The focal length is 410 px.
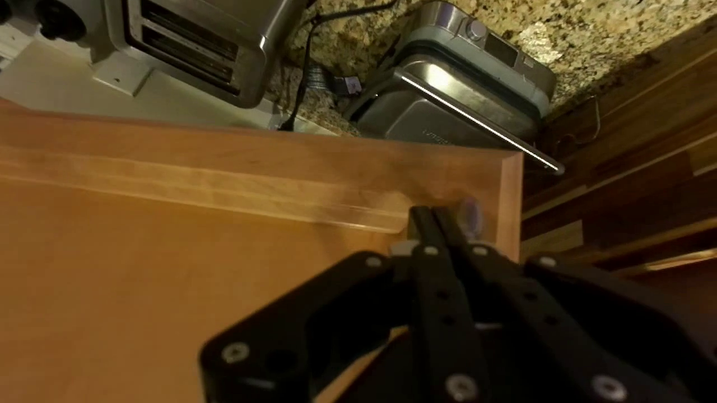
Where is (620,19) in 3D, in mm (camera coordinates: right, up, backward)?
(410, 290, -650)

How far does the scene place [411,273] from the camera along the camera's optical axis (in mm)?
120

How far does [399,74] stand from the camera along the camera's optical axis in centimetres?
58.5

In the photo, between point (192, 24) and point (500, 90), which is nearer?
point (192, 24)

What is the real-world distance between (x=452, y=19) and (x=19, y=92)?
2.299 feet

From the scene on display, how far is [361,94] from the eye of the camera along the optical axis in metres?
0.74

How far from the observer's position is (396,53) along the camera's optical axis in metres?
0.70

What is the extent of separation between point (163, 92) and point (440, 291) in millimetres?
786

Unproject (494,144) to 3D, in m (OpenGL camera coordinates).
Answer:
(0.235, 0.103, -0.725)

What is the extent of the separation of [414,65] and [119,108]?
0.51m

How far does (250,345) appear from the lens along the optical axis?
0.287ft

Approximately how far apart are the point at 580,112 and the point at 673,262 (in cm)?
32.3

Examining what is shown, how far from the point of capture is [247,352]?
8.6cm

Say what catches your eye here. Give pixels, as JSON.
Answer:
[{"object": "steel appliance", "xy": [448, 95]}, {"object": "blurred handle", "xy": [471, 218]}]

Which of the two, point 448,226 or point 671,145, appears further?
point 671,145

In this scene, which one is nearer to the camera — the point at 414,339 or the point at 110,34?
the point at 414,339

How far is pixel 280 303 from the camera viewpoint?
0.335 feet

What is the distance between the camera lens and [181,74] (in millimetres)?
692
